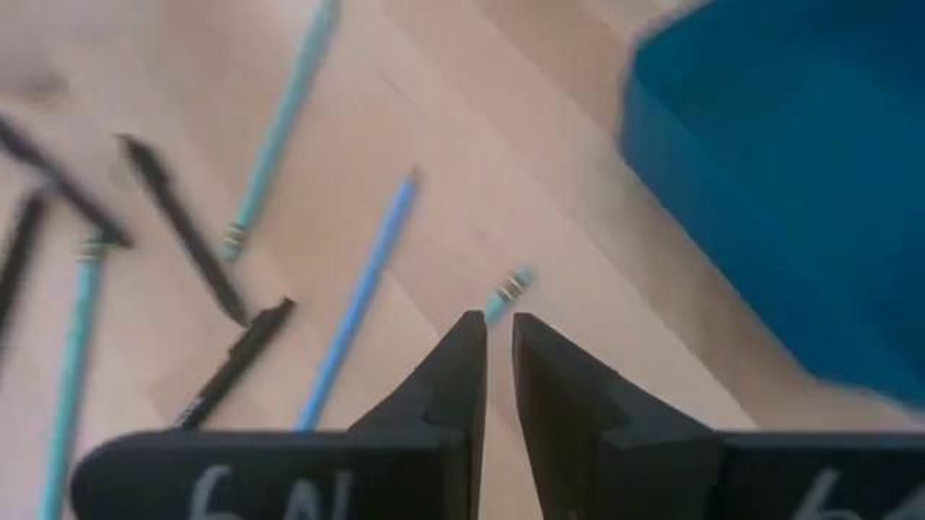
If I flick the teal pencil located at x=320, y=31 sideways toward whichever left-or-right border of the image is farthest, does it go right or left?
Answer:
right
To tow the teal pencil located at x=320, y=31 further from the centre of the photo, which side of it should the rope be tied to, right or left?
Answer:
left
If the gripper moved left, as seen from its wrist camera, would that carry it toward the blue pencil located at x=390, y=228?
Answer:
yes
If the blue tray located at x=772, y=136 were pushed sideways toward the image's nearest edge, would it go left or right?
Answer:
right
If this picture were projected onto a screen, which side would the black pen located at x=268, y=322 be on for the audience in front: left or right?
Answer:
left
